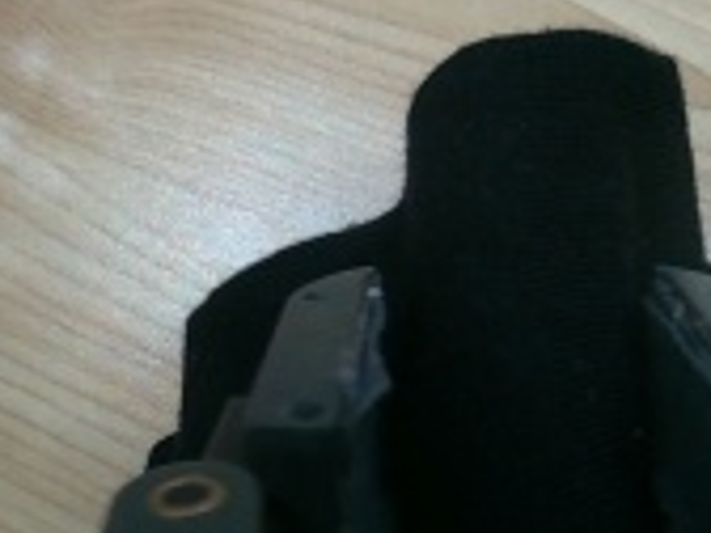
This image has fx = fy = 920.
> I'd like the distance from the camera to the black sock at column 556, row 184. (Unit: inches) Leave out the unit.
4.0
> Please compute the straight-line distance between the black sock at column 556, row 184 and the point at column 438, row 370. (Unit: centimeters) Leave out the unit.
2.4
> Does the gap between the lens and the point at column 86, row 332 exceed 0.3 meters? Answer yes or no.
no
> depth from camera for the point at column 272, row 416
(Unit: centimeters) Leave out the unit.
7.4
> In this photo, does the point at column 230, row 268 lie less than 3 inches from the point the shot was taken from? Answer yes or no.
no
